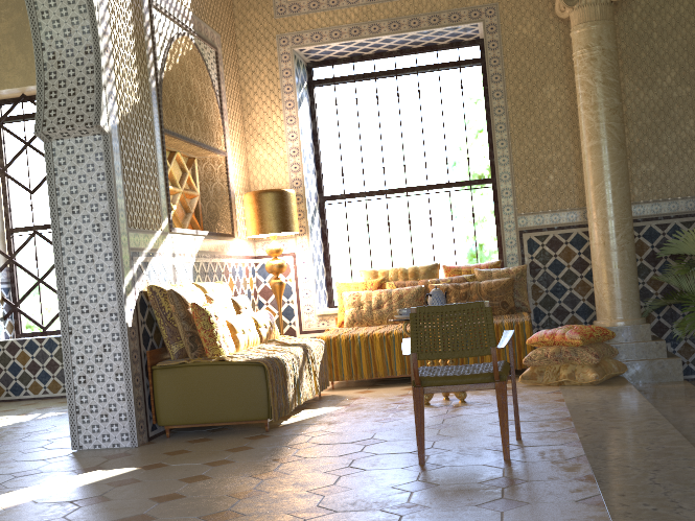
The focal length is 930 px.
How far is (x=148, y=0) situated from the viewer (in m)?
10.6

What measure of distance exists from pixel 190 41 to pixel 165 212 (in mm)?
2689

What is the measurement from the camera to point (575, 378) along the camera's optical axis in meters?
10.7

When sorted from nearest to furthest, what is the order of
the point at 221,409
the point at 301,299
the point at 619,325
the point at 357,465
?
1. the point at 357,465
2. the point at 221,409
3. the point at 619,325
4. the point at 301,299

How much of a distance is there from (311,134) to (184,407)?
21.4 ft

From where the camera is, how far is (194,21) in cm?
1215

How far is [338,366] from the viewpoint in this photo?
40.6ft

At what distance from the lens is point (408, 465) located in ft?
23.1

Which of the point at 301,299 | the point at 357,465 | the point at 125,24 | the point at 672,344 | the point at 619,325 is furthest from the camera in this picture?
the point at 301,299

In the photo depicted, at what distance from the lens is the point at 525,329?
1197 cm

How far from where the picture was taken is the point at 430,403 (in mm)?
10205

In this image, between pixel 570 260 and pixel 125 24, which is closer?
pixel 125 24

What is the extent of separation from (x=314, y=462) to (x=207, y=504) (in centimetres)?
138

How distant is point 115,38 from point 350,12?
199 inches

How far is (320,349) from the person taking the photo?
11.6m

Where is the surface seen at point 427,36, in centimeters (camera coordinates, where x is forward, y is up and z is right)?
(1390, 334, 120)

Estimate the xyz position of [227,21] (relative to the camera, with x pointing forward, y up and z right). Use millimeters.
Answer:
(13657, 3510, -1767)

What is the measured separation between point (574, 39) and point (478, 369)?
6609 mm

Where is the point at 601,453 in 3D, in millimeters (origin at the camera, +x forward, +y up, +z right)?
(6879, -1439, 1888)

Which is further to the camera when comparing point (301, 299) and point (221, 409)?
point (301, 299)

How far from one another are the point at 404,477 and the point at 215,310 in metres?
3.71

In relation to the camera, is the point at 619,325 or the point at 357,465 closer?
the point at 357,465

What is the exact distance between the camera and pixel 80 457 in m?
8.70
